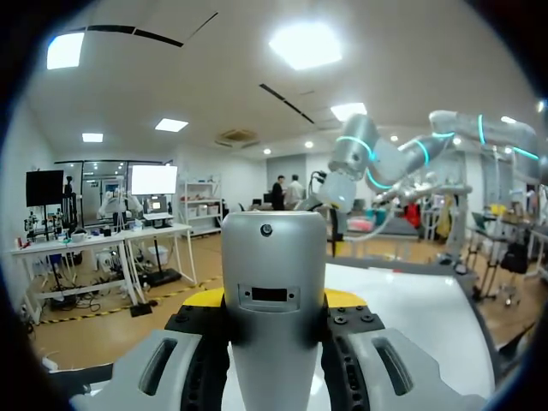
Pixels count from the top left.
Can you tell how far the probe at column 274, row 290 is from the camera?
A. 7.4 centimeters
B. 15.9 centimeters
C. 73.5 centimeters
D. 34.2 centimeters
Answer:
A.
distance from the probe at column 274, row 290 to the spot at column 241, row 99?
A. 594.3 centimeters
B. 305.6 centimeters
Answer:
B.
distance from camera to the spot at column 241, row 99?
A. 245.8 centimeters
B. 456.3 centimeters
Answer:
A.
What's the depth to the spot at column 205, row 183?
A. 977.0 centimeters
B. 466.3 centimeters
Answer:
B.
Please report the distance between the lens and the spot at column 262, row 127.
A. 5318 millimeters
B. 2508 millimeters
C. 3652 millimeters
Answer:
C.
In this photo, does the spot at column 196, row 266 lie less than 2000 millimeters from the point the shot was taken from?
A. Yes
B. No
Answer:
B.
